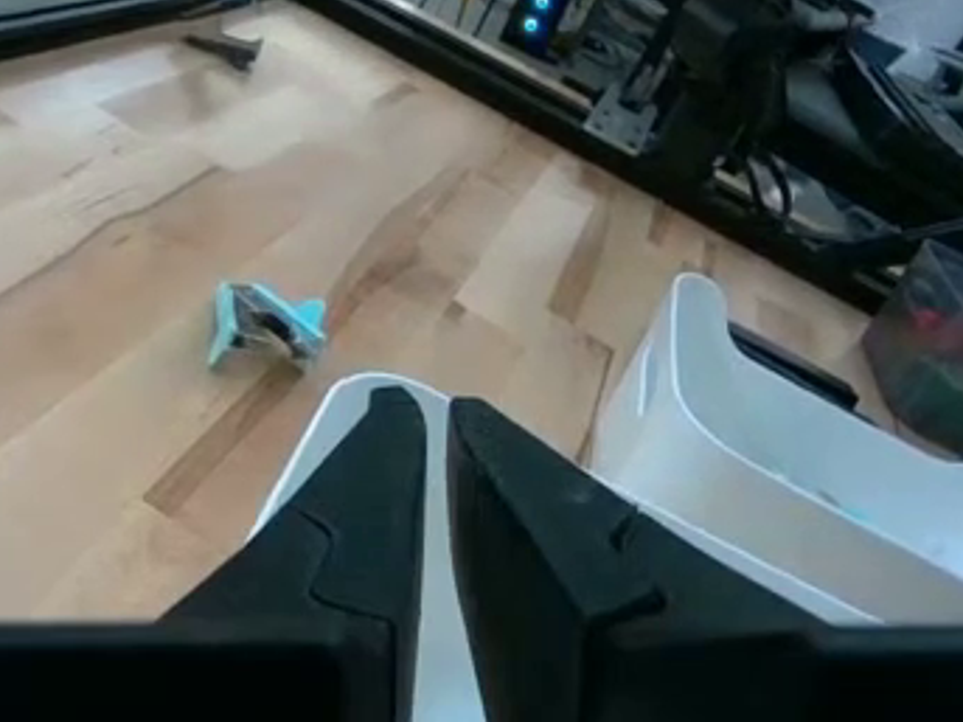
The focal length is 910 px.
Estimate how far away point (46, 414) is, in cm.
29.5
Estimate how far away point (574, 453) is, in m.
0.396
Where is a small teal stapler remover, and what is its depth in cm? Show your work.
Pixel: (254, 318)
Endpoints: (217, 325), (321, 325)
Apparent size = 321 − 217 = 104 px
Real size ≈ 4.2 cm
Distance from the camera = focal length × real size ÷ apparent size = 910 × 4.2 ÷ 104 = 36.8 cm
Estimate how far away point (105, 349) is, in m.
0.328
